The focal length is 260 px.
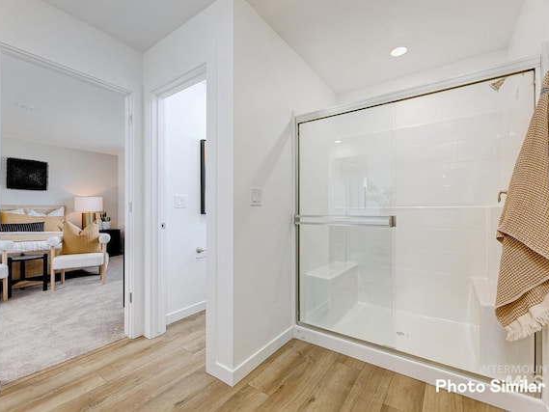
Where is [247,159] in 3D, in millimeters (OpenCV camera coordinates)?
(-183, -307, 1746)

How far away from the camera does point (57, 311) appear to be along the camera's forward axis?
107 inches

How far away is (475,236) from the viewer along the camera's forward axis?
7.68ft

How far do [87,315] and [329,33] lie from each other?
11.3 ft

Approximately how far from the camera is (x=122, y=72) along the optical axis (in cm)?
209

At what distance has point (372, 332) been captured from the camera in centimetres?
199

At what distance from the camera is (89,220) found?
18.7 feet

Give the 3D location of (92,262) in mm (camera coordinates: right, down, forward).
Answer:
(-2662, 830, 3741)

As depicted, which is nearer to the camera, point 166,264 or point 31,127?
point 166,264

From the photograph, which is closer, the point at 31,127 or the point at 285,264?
the point at 285,264

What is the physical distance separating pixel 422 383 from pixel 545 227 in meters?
1.13

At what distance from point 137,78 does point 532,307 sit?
9.68ft

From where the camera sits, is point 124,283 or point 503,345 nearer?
point 503,345

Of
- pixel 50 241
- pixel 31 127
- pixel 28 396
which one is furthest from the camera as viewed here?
pixel 31 127

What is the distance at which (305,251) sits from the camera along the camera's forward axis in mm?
2279

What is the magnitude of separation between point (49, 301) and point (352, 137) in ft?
12.4

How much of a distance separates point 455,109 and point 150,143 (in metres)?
2.52

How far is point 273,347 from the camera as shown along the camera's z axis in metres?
1.96

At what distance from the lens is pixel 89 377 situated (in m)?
1.62

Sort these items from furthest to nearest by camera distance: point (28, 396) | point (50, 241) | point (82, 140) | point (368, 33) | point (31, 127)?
point (82, 140) → point (31, 127) → point (50, 241) → point (368, 33) → point (28, 396)

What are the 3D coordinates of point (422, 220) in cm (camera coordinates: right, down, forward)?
(141, 14, 257)

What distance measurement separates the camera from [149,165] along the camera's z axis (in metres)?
2.17

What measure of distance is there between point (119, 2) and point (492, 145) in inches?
114
